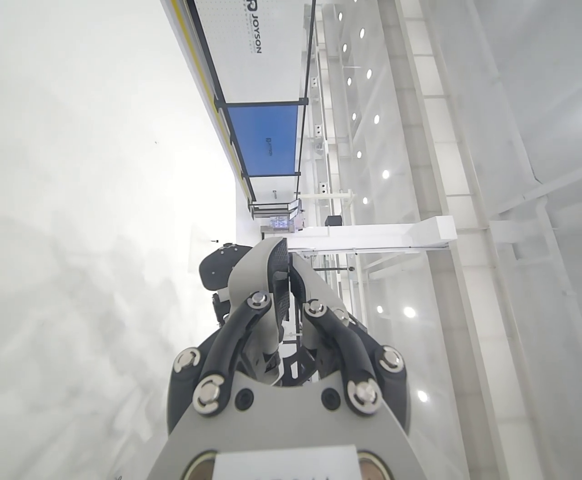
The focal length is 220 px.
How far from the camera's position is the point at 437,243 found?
373.1 centimetres

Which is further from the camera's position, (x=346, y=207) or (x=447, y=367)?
(x=346, y=207)

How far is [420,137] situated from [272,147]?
3.513 m

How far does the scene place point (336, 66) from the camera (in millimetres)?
6124

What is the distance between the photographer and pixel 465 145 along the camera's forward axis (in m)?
3.424

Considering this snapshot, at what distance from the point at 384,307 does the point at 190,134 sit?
574.0 centimetres

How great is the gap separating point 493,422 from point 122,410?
4241mm

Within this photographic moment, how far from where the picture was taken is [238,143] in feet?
8.445

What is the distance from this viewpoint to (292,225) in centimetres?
474.9

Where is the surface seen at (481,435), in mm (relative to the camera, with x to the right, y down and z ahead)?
(2822, 2661, 2833)

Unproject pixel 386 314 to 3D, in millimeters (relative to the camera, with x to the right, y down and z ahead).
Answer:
(2450, 1531, 5092)

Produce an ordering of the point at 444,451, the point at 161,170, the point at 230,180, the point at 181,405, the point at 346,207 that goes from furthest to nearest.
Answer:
the point at 346,207, the point at 444,451, the point at 230,180, the point at 161,170, the point at 181,405

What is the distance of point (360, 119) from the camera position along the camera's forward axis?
5.644 m

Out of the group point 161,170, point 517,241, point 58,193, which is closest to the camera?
point 58,193

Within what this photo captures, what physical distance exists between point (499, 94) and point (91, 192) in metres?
4.675

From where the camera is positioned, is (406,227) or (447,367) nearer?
(447,367)

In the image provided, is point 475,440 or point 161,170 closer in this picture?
point 161,170

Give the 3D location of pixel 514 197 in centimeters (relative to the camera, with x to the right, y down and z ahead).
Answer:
(311.5, -77.7, 274.6)

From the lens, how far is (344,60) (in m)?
6.026

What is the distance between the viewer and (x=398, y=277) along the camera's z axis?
15.746 feet

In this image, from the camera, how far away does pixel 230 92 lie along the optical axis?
6.413ft

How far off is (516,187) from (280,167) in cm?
327.1

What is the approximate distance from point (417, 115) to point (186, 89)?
18.125 ft
